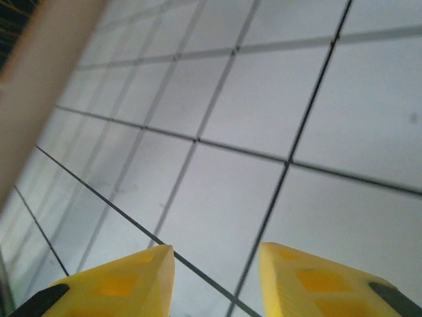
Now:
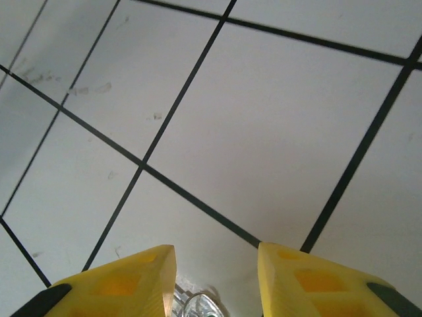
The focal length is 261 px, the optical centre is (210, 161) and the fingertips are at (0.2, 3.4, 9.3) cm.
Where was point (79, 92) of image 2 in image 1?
[120, 192]
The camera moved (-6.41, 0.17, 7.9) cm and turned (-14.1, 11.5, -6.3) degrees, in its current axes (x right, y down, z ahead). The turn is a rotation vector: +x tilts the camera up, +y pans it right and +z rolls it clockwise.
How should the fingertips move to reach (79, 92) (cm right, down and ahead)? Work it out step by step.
Match in image 1: (120, 192)
Lens distortion: small
Corrected for the turn = (120, 192) rotated by (14.1, -11.5, 6.3) degrees = (56, 113)
Shift in x = 56 − 79 = -23 px
Pixels from centre = 56 − 210 = -154 px
Depth = (focal length × move right − pixels from centre × move ahead) ÷ shift = (261 × (-6.41) − (-154) × 7.9) ÷ (-23) = (-1673.01 − (-1216.6)) ÷ (-23) = -456.41 ÷ (-23) = 19.8 cm
Right of the camera ≈ -10.1 cm
Down from the camera ≈ -5.3 cm
Offset = (right, down, depth) − fingertips = (-10.1, -5.3, 19.8) − (0.2, 3.4, 9.3) = (-10.3, -8.7, 10.5) cm
Would the fingertips close on that exact spot? no
